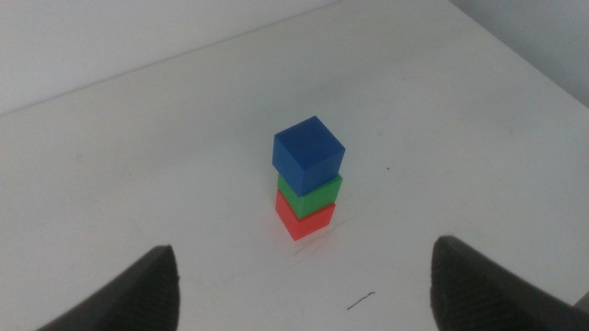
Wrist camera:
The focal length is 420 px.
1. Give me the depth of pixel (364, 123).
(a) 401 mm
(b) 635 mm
b
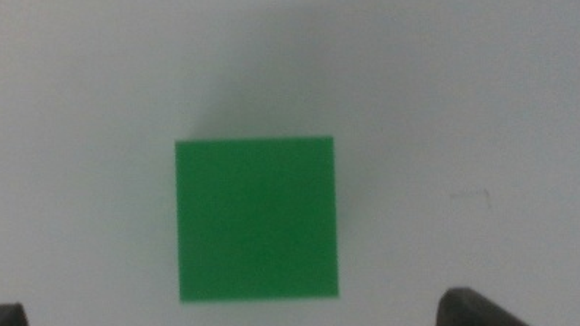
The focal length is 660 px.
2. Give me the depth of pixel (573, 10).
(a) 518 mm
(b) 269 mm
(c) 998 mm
b
